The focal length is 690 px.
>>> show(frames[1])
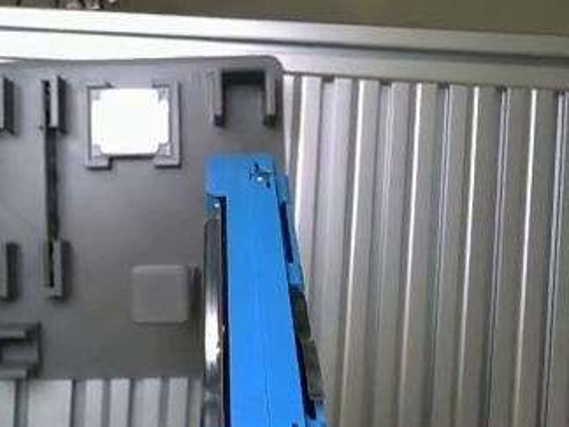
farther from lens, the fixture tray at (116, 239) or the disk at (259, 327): the fixture tray
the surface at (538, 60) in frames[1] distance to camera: 50.7 cm
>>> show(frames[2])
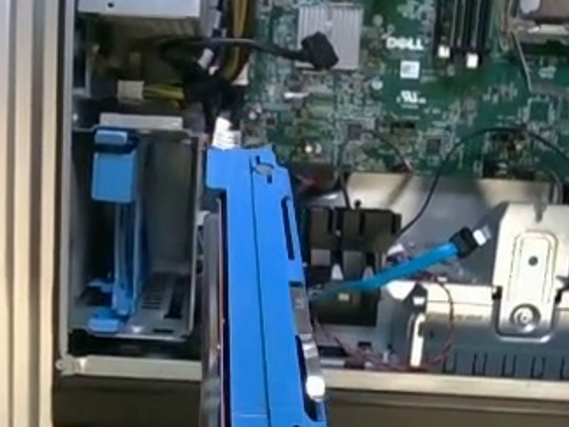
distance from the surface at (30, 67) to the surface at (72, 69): 16.9 cm
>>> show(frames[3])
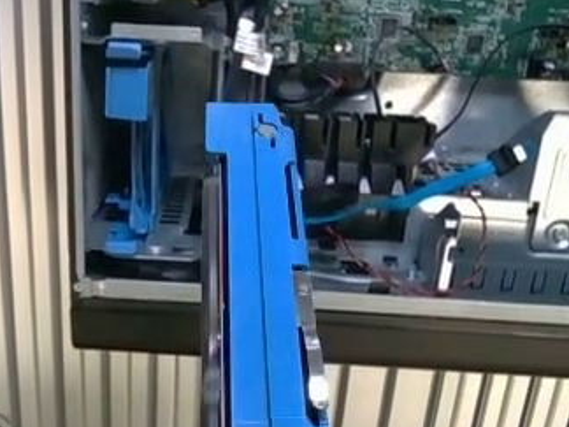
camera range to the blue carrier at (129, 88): 34.4 cm
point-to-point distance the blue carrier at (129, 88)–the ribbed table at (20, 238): 24.4 cm
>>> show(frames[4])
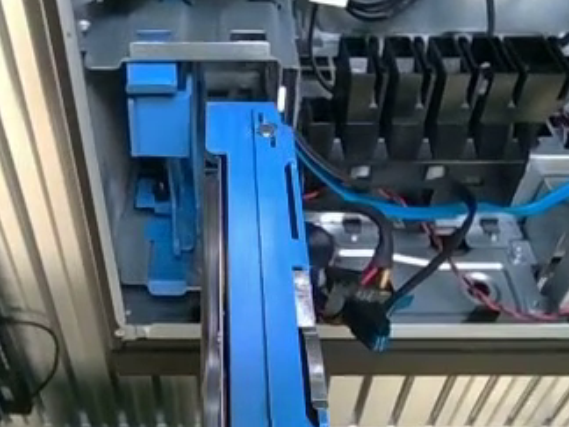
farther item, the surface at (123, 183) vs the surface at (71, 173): the surface at (71, 173)
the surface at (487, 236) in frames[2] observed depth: 42.9 cm
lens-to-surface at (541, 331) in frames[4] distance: 31.6 cm
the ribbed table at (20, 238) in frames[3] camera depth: 53.1 cm
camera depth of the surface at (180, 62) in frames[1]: 46.5 cm
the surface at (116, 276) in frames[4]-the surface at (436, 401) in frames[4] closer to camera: the surface at (116, 276) in frames[4]
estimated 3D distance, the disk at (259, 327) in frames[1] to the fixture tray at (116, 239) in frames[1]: 32.3 cm
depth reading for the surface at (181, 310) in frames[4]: 30.3 cm
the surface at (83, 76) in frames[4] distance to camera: 20.9 cm
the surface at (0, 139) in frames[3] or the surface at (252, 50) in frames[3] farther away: the surface at (0, 139) in frames[3]
